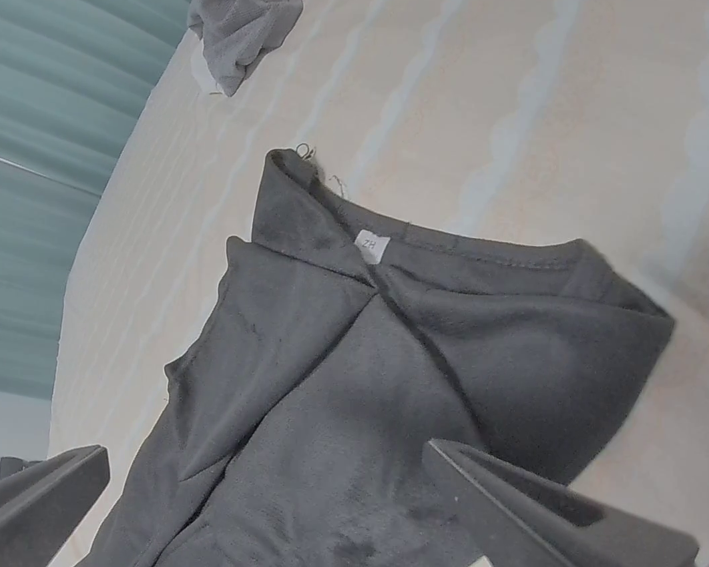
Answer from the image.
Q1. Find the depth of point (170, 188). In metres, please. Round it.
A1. 0.43

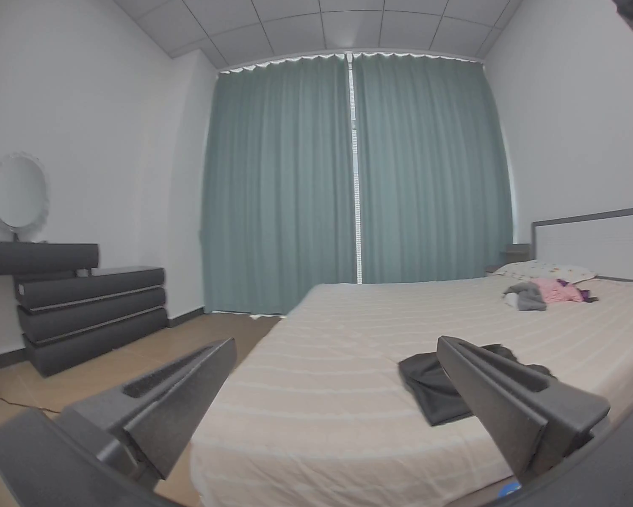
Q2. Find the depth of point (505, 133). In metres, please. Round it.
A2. 1.63

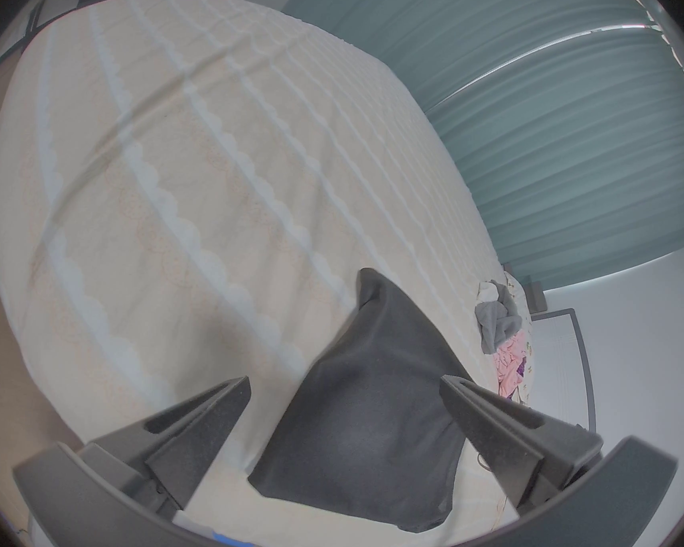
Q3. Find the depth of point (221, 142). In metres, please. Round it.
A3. 0.15

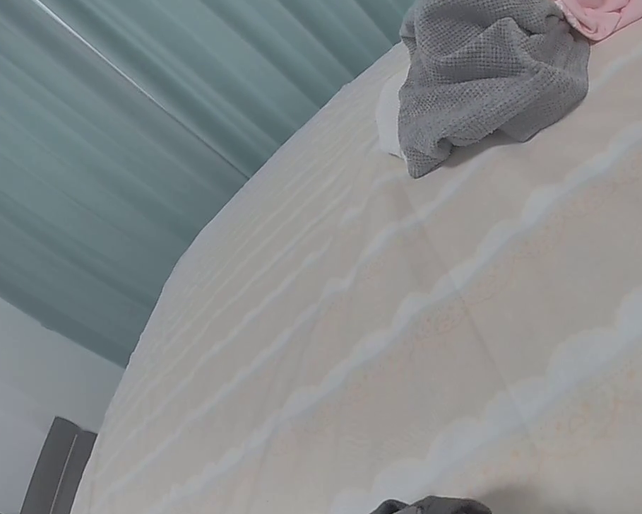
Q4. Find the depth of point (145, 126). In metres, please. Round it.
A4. 1.53

